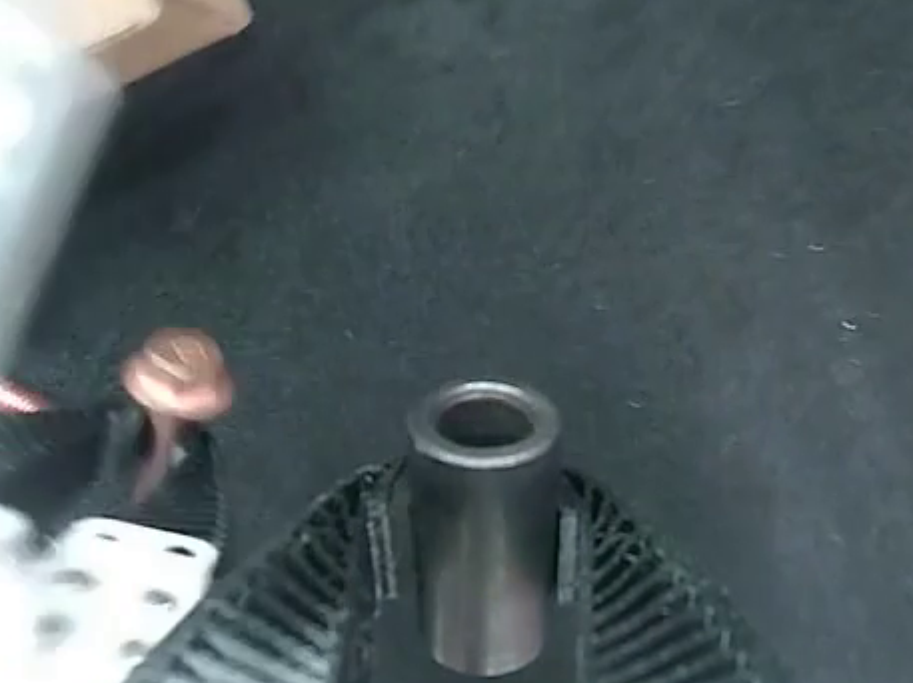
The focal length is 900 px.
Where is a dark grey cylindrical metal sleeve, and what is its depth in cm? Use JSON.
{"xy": [484, 464], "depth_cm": 10.8}
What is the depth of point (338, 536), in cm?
11.3
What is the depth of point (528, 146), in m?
0.206
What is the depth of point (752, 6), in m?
0.192
